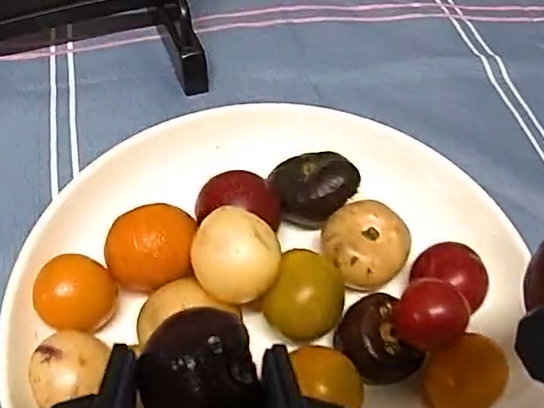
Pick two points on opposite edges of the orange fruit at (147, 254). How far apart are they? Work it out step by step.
Real size ≈ 3.9 cm
Endpoints: (142, 292), (154, 204)
Size in pixels = sqrt((154 - 142)^2 + (292 - 204)^2) = 89 px
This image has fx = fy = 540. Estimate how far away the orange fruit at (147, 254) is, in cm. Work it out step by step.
Depth = focal length * real size / size in pixels = 540 * 3.9 / 89 = 23.7 cm
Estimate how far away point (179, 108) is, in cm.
34.6
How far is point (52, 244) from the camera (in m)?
0.249
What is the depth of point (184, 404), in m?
0.110
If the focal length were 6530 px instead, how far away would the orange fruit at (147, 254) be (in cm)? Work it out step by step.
Depth = focal length * real size / size in pixels = 6530 * 3.9 / 89 = 286.1 cm
